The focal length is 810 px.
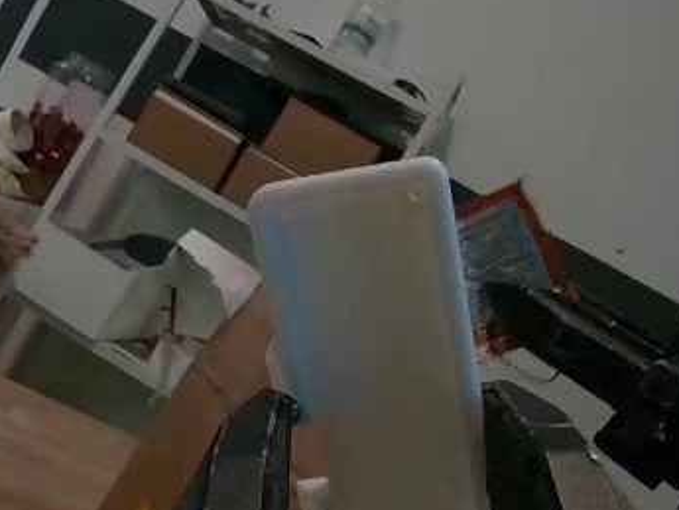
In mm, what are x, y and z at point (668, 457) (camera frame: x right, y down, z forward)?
(126, 78, 305)

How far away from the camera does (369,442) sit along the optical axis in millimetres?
111

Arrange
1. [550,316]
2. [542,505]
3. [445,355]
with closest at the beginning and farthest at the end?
[542,505], [445,355], [550,316]

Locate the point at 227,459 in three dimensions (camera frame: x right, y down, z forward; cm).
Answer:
(-1.3, 2.3, 8.8)

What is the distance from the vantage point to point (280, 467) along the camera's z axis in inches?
3.53

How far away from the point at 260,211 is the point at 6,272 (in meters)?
0.247

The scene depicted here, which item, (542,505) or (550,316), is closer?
(542,505)

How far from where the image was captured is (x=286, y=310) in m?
0.106

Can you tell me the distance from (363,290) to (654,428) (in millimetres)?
236

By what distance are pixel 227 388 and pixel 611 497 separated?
1.034ft

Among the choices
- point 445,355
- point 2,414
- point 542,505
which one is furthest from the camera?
point 2,414

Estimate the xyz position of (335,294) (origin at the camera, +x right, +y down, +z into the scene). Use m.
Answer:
(-0.001, 0.005, 0.106)

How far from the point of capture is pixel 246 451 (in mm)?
90

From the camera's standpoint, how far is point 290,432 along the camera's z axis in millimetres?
102

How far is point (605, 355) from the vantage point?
31.3 centimetres

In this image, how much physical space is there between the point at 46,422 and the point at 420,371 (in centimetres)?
62.8

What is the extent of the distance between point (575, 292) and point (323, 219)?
257mm

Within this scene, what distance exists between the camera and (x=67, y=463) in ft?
1.994

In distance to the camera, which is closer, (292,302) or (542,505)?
(542,505)

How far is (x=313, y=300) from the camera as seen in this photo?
0.349 ft

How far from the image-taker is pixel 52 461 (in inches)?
23.42
